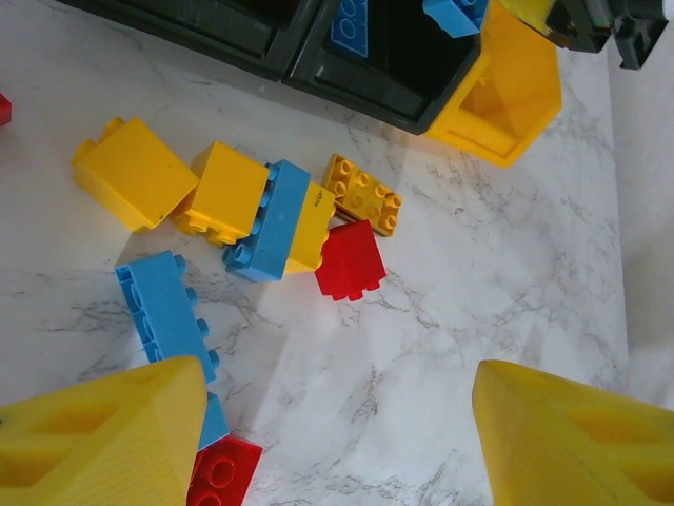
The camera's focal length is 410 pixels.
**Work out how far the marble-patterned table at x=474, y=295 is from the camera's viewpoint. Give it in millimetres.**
The distance between the lens and the marble-patterned table at x=474, y=295 is 374 millimetres.

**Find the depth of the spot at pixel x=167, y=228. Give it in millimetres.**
Measured from the camera, the spot at pixel x=167, y=228 is 212 millimetres away.

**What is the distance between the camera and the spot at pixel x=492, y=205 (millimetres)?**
From where the picture was taken, the spot at pixel x=492, y=205 is about 408 millimetres away.

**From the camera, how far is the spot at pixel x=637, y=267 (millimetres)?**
The camera sees the spot at pixel x=637, y=267 at a depth of 632 millimetres.

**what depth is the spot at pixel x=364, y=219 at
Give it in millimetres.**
The spot at pixel x=364, y=219 lies at roughly 259 millimetres from the camera.

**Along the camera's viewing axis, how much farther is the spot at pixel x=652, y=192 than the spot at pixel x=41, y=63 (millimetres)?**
Taking the spot at pixel x=41, y=63 as the reference, the spot at pixel x=652, y=192 is farther away by 446 millimetres.

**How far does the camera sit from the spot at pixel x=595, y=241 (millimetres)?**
The scene depth at the spot at pixel x=595, y=241 is 565 millimetres.

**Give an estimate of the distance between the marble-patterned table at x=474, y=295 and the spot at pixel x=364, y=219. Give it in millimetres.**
Going straight from the marble-patterned table at x=474, y=295 to the spot at pixel x=364, y=219 covers 169 millimetres.

